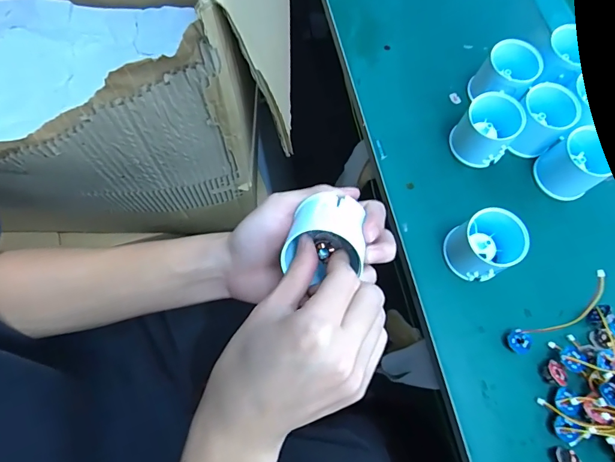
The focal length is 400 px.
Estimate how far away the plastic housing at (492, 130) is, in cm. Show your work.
Endpoints: (510, 96), (462, 163)
Actual span ≈ 8.3 cm
Span in the image = √((510 − 462)² + (163 − 96)²) = 82 px
Depth = focal length × actual span / span in the image = 400 × 8.3 / 82 = 40.5 cm
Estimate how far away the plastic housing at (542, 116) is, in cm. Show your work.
Endpoints: (557, 83), (532, 158)
Actual span ≈ 8.0 cm
Span in the image = √((557 − 532)² + (158 − 83)²) = 79 px
Depth = focal length × actual span / span in the image = 400 × 8.0 / 79 = 40.5 cm
